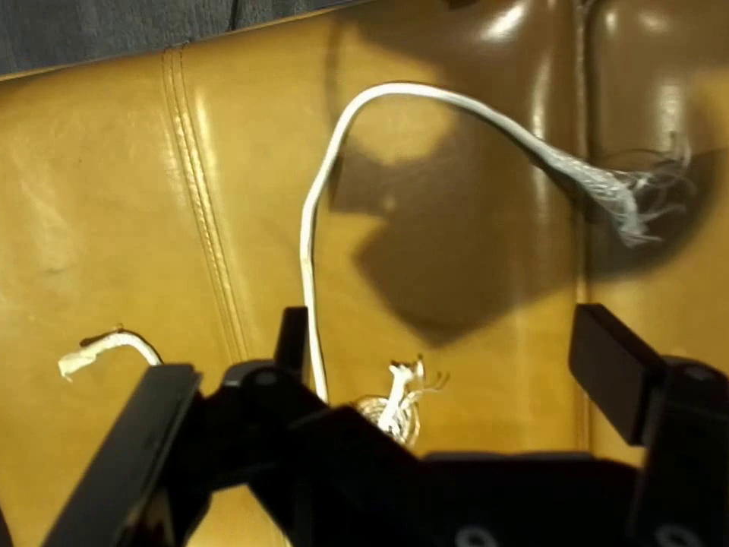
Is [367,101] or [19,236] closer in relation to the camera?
[367,101]

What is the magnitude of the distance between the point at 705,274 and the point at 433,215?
152mm

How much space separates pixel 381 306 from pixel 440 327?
3.8 centimetres

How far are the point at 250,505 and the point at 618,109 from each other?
34.5cm

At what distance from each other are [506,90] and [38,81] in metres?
0.28

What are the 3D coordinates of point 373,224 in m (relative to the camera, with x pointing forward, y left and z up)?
(0.330, -0.005, 0.029)

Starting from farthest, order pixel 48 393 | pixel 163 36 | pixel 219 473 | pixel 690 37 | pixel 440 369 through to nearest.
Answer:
pixel 163 36, pixel 48 393, pixel 440 369, pixel 690 37, pixel 219 473

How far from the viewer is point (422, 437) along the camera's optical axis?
14.13 inches

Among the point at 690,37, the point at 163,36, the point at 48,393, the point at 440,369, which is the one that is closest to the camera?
the point at 690,37

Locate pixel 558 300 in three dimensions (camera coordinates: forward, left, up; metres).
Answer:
(0.324, -0.111, -0.015)

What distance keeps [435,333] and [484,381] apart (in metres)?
0.04

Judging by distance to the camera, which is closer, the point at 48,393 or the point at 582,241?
the point at 582,241

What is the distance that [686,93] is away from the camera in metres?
0.29

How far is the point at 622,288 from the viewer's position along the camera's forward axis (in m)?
0.32

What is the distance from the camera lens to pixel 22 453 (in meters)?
0.40

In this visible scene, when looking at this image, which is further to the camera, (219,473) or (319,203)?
(319,203)

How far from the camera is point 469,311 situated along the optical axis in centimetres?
33.3

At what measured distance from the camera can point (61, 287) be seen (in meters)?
0.36

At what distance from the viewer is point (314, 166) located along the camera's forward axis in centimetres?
32.7

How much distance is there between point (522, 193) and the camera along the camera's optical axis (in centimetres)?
31.1

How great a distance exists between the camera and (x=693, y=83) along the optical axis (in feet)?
0.95

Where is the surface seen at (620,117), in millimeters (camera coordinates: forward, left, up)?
(298, -135, 82)

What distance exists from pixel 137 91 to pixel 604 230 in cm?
28.4
